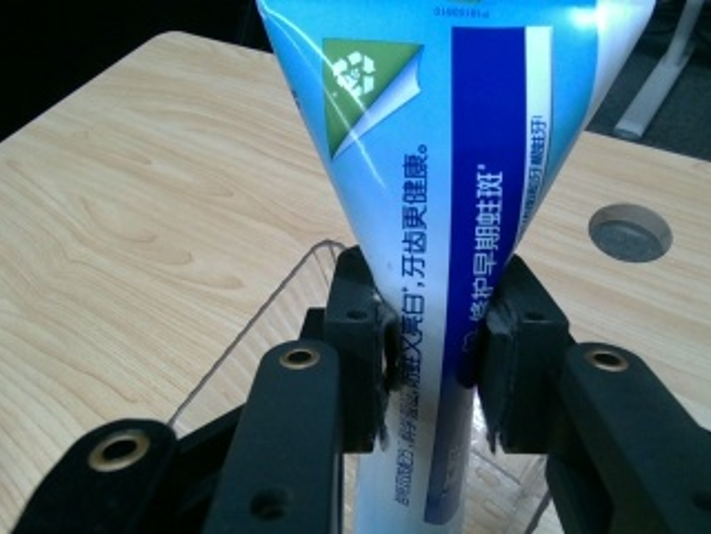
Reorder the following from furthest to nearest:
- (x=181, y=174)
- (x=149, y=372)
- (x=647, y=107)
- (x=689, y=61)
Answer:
1. (x=689, y=61)
2. (x=647, y=107)
3. (x=181, y=174)
4. (x=149, y=372)

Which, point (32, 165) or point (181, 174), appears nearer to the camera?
point (181, 174)

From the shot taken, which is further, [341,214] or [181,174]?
[181,174]

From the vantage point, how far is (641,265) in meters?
0.282

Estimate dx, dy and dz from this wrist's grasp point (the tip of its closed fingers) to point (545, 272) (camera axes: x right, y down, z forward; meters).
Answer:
(0.102, -0.003, 0.180)

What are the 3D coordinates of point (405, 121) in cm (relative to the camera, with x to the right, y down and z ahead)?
(0.7, -2.1, 6.9)

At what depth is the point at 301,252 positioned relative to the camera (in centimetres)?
33.9

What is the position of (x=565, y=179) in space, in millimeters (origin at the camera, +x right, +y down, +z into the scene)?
(149, -62, 334)

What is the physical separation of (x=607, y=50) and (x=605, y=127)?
137.5cm

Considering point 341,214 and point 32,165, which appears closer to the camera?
point 341,214

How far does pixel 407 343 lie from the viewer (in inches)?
3.28

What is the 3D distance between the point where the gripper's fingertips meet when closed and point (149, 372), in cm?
24.5

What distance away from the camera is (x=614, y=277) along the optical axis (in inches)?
11.06

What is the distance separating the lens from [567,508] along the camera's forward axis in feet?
0.217

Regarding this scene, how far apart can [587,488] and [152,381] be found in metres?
0.284

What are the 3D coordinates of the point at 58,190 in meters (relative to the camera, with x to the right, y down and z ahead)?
(-0.255, -0.066, 0.431)

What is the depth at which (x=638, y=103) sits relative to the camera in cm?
123.8

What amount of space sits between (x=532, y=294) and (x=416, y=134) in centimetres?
3.4

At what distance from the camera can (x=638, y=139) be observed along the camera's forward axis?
1194 millimetres

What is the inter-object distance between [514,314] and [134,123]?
486mm

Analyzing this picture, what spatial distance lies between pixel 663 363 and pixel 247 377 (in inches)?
8.39

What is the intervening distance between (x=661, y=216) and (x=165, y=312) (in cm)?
33.1

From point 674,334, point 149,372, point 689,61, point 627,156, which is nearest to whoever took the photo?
point 674,334

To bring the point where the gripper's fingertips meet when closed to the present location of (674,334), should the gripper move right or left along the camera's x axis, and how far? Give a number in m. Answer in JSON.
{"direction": "right", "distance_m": 0.159}

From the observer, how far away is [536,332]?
2.85 inches

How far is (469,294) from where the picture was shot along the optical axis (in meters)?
0.079

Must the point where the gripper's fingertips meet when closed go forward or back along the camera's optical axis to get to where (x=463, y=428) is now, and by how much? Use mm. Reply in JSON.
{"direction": "back", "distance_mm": 21}
